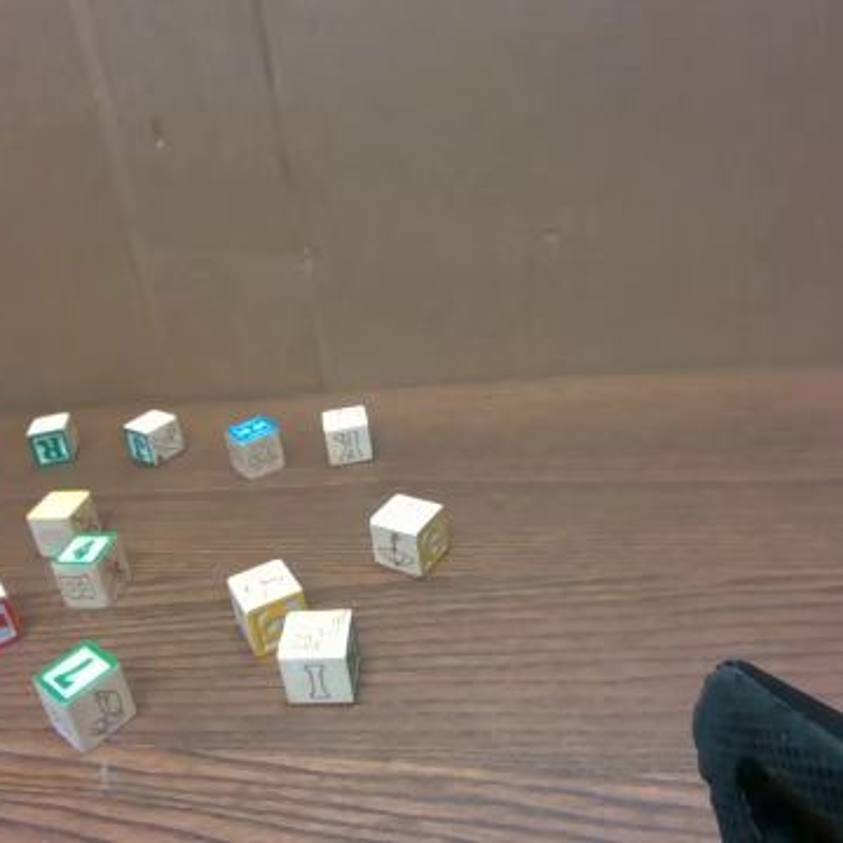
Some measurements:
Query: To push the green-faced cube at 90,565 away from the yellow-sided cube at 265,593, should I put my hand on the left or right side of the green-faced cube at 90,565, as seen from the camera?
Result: right
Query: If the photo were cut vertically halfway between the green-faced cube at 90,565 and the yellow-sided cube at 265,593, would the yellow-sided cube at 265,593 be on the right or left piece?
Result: right
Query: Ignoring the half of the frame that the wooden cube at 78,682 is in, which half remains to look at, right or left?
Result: right
